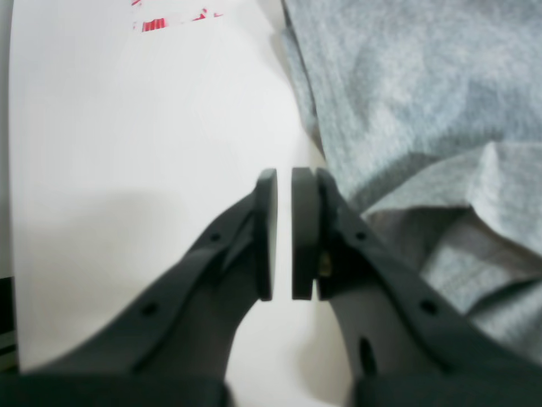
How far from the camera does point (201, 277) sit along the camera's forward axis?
7.2 centimetres

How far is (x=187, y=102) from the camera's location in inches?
9.39

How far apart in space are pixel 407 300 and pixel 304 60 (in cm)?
18.7

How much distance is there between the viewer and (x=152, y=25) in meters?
0.258

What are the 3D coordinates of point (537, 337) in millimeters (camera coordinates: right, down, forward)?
(143, 72, 152)

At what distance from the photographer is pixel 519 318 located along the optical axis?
0.512 feet

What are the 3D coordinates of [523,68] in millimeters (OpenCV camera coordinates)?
(147, -79, 167)

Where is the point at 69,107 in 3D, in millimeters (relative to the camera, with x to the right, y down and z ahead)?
(-178, -85, 284)

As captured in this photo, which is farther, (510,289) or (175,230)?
(175,230)

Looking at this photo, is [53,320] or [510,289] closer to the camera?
[510,289]

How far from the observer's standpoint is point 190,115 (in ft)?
0.778

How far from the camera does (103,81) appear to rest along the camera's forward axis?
0.271m

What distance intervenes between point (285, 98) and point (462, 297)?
0.545ft

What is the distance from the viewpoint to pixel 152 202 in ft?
0.803

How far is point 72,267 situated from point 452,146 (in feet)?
0.993

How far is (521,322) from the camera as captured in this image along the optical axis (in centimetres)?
15.6

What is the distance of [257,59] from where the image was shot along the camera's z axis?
0.730 feet

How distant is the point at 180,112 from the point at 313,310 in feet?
0.576

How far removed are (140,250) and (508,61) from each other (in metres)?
0.280

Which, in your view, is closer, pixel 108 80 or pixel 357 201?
pixel 357 201

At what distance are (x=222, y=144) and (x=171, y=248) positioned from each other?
0.286 feet
